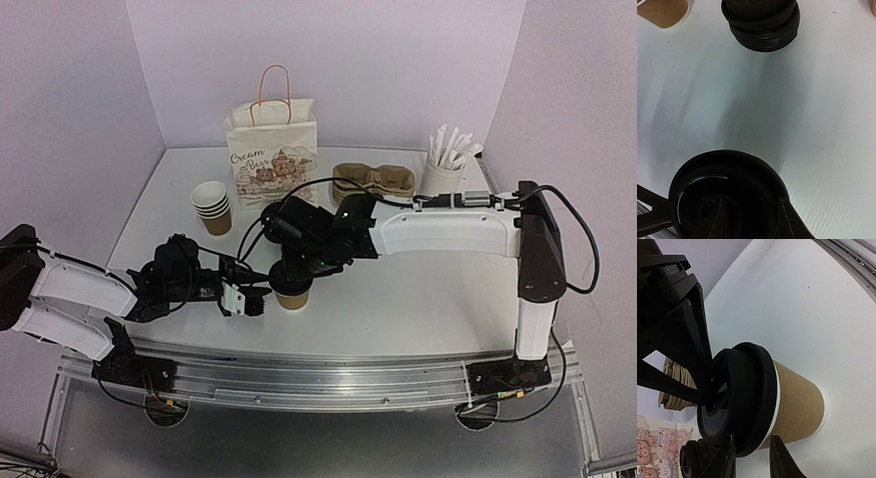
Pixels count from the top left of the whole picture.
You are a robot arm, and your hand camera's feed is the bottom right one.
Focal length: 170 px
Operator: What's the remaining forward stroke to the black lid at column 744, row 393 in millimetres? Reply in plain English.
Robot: 13mm.
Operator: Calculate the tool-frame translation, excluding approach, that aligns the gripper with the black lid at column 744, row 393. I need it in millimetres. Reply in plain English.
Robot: About 5mm left and 29mm up.
